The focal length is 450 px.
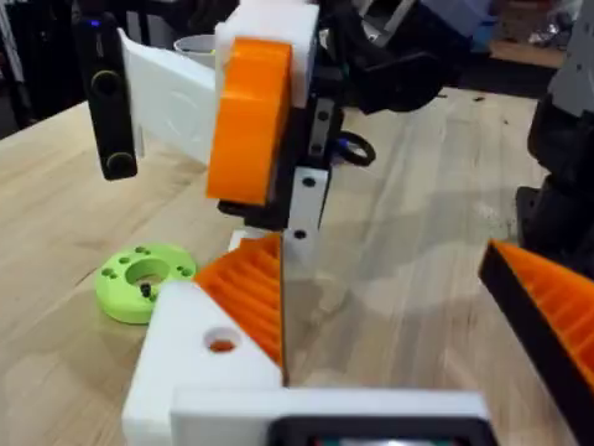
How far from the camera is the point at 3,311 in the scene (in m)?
0.37

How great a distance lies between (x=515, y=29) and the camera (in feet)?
6.20

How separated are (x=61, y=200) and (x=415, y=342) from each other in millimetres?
418

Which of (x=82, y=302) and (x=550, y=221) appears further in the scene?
(x=550, y=221)

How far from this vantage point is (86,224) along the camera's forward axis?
1.563 feet

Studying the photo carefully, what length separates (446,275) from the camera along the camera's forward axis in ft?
1.44

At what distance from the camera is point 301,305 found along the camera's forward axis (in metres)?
0.40

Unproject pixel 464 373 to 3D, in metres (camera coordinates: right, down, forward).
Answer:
(0.127, 0.114, 0.347)

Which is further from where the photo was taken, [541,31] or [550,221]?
[541,31]

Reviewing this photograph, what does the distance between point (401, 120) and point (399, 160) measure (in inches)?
5.75

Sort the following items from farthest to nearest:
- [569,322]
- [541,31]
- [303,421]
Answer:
1. [541,31]
2. [569,322]
3. [303,421]

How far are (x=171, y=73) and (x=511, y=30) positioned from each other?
2.01 m

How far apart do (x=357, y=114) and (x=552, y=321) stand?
0.65 metres

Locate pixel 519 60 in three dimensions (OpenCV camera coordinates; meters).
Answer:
(0.818, -0.601, 1.711)

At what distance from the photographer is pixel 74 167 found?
0.58m

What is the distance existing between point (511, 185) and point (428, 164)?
10.7 centimetres

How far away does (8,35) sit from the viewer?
8.066 feet

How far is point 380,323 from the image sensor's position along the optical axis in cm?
38.3

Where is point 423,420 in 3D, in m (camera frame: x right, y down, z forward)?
(0.027, 0.043, 0.099)

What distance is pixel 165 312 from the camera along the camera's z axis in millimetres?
138

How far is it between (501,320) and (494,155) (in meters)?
0.34

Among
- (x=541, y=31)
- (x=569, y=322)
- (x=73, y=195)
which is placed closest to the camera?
(x=569, y=322)
